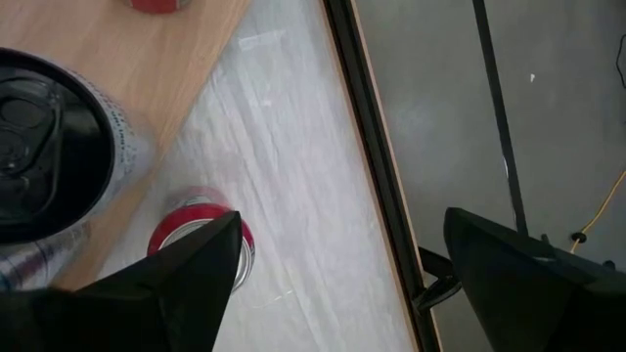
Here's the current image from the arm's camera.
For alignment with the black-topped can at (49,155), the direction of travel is left.
